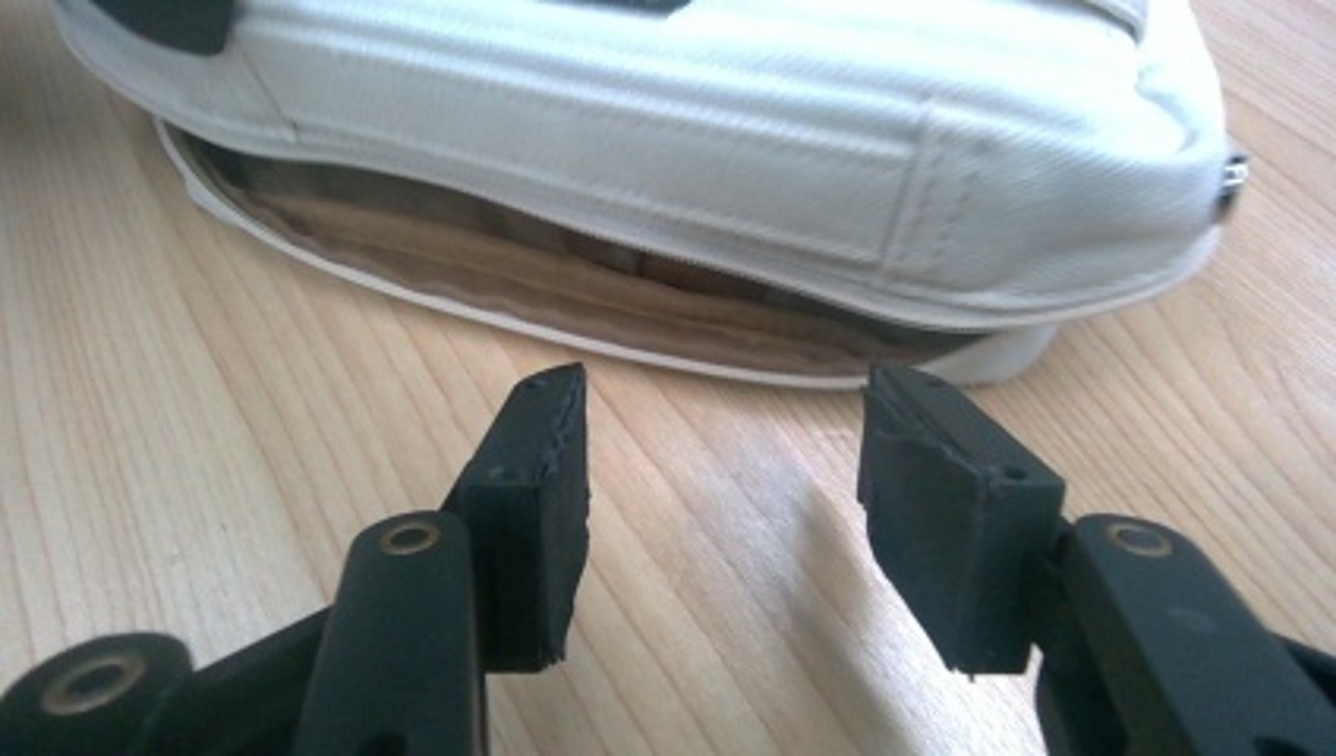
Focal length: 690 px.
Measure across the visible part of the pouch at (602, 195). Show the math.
True span ≈ 20.8 cm
Opposite edges: (193, 195), (1239, 195)
Span in pixels = 1239 - 193 = 1046 px
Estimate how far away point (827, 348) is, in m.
0.135
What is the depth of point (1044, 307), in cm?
11.1
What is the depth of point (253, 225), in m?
0.154
